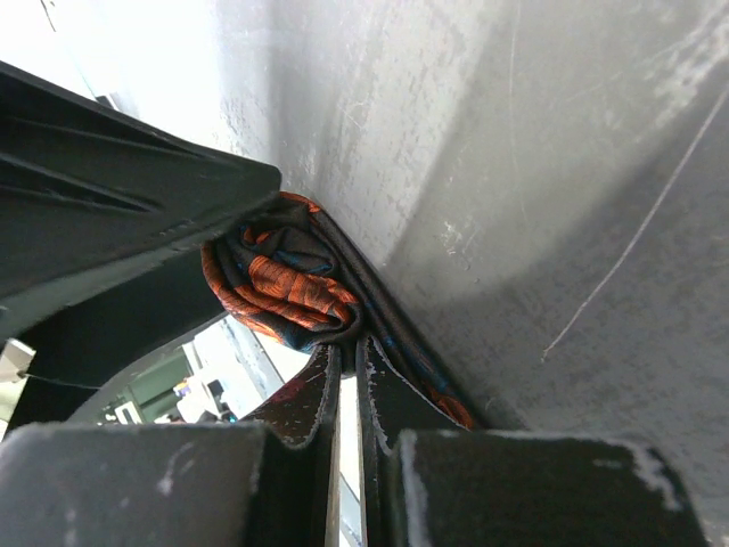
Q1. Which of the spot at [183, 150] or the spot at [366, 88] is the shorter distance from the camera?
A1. The spot at [366, 88]

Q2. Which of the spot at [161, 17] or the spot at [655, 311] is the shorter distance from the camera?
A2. The spot at [655, 311]

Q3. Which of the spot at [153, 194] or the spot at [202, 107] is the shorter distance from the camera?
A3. The spot at [153, 194]

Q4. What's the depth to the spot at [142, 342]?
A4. 16.0 cm

